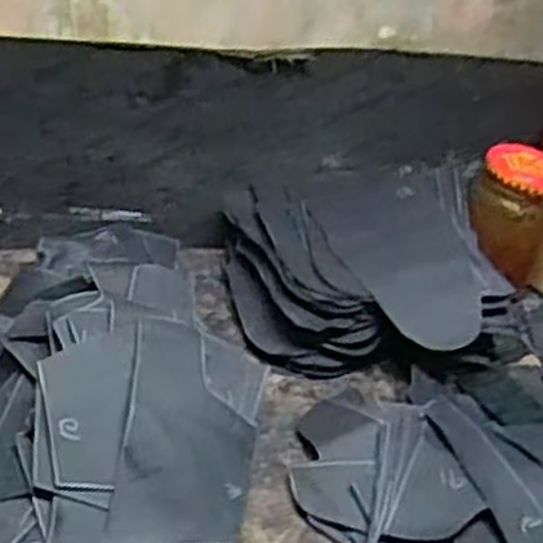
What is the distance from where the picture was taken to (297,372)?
2.083ft

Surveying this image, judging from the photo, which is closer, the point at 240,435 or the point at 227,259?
the point at 240,435

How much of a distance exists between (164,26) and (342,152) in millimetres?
175

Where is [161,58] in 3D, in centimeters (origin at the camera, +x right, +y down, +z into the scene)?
(-8.2, -15.8, 68.7)

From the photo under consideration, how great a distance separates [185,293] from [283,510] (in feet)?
0.478

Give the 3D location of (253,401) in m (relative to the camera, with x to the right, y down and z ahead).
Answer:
(-0.011, 0.077, 0.552)

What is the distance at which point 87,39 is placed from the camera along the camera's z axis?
68.0 centimetres

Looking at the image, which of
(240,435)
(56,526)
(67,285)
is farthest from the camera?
(67,285)

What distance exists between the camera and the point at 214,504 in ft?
1.643

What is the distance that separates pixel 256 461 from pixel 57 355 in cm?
13.9

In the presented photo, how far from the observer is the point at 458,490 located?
0.534 metres

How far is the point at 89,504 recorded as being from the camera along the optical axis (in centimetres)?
47.9

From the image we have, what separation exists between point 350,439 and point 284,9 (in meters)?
0.334

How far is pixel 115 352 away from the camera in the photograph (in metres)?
0.519

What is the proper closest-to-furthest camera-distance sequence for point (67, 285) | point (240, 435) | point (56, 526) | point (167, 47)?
point (56, 526) → point (240, 435) → point (67, 285) → point (167, 47)

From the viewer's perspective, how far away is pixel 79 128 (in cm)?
71.3

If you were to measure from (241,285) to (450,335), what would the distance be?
0.507 ft

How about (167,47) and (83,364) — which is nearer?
(83,364)

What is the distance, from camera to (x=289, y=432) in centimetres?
58.3

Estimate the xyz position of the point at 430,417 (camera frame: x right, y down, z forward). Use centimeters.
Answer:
(9.2, 8.6, 55.9)

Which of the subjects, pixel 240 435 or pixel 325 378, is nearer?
pixel 240 435

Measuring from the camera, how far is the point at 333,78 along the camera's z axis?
2.379 feet

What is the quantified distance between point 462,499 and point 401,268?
6.97 inches
